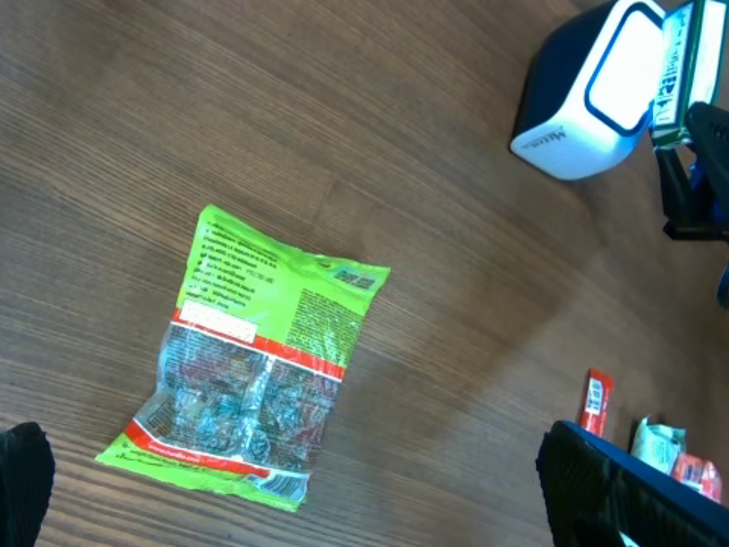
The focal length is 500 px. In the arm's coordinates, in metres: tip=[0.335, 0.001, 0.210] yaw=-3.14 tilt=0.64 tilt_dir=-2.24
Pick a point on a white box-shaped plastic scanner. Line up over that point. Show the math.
White box-shaped plastic scanner: pixel (596, 67)
Spot straight below the gripper: (142, 338)
Error right in the image ≈ 0.315 m
Error up in the image ≈ 0.201 m
Image right, in the arm's axes = (cos(yaw), sin(yaw)) = (cos(-3.14), sin(-3.14)) = (-1.000, -0.002)
Image up, in the arm's axes = (-sin(yaw), cos(yaw)) = (0.002, -1.000)
Move = error right × image right + error up × image up = 0.315 × (-1.000, -0.002) + 0.201 × (0.002, -1.000) = (-0.315, -0.202) m
Goal = tip + move = (0.335, 0.001) + (-0.315, -0.202) = (0.020, -0.201) m
Length of the move = √((-0.315)² + (-0.202)²) = 0.374 m
Lined up already (within 0.02 m)? 0.374 ≥ 0.02, so no
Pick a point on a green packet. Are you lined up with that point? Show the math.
Green packet: pixel (222, 435)
Spot straight below the gripper: (142, 338)
Error right in the image ≈ 0.042 m
Error up in the image ≈ -0.054 m
Image right, in the arm's axes = (cos(yaw), sin(yaw)) = (cos(-3.14), sin(-3.14)) = (-1.000, -0.002)
Image up, in the arm's axes = (-sin(yaw), cos(yaw)) = (0.002, -1.000)
Move = error right × image right + error up × image up = 0.042 × (-1.000, -0.002) + (-0.054) × (0.002, -1.000) = (-0.042, 0.054) m
Goal = tip + move = (0.335, 0.001) + (-0.042, 0.054) = (0.293, 0.055) m
Length of the move = √((-0.042)² + 0.054²) = 0.068 m
Lined up (within 0.02 m)? 0.068 ≥ 0.02, so no
